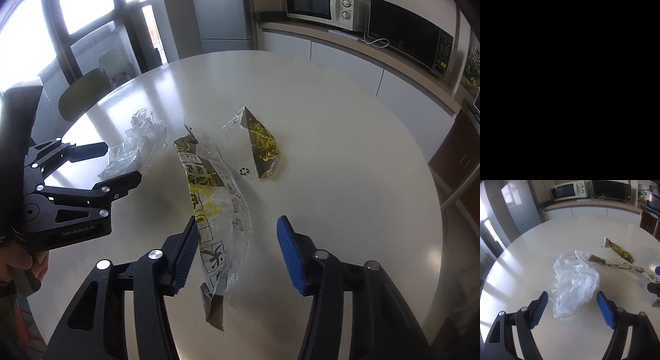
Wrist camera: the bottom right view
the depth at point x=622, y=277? About 147 millimetres from the camera.
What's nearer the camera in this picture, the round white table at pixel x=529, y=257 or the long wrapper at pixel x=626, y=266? The long wrapper is the nearer one.
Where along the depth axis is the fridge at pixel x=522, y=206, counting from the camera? The fridge at pixel x=522, y=206 sits about 747 millimetres away.
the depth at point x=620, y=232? Point x=620, y=232 sits about 242 millimetres away.
